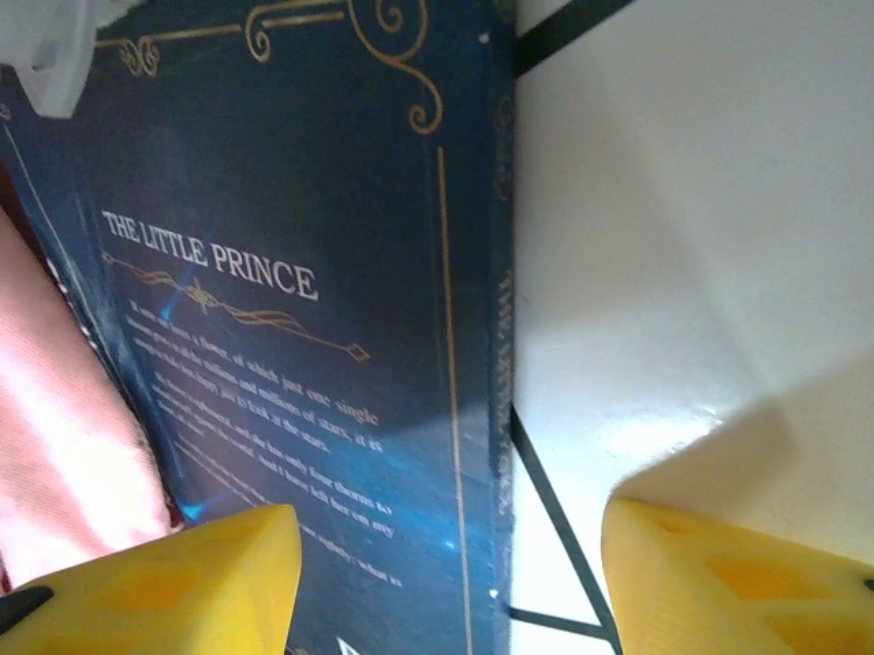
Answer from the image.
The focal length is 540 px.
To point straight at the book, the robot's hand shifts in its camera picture up.
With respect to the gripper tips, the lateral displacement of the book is 31 mm left.
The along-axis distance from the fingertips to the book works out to 25 mm.
